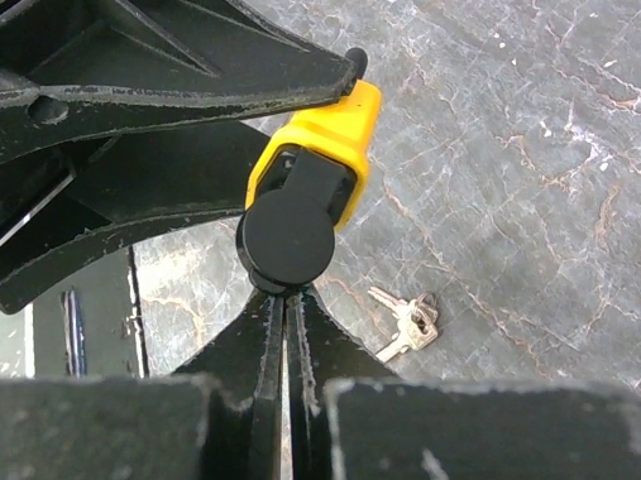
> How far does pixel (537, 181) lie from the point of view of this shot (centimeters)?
Its depth is about 27.3 cm.
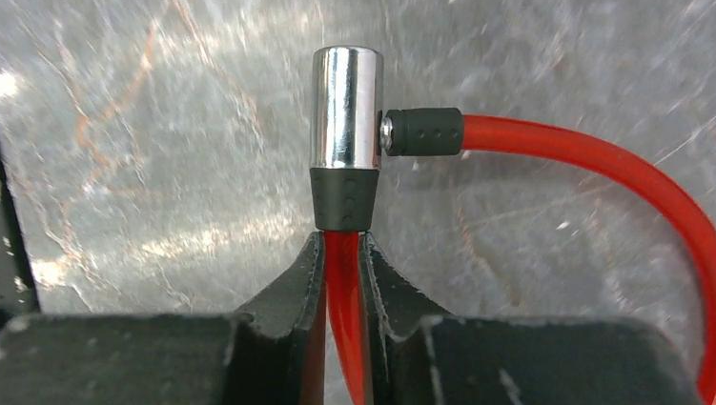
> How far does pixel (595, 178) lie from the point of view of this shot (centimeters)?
Its depth is about 19.5 cm.
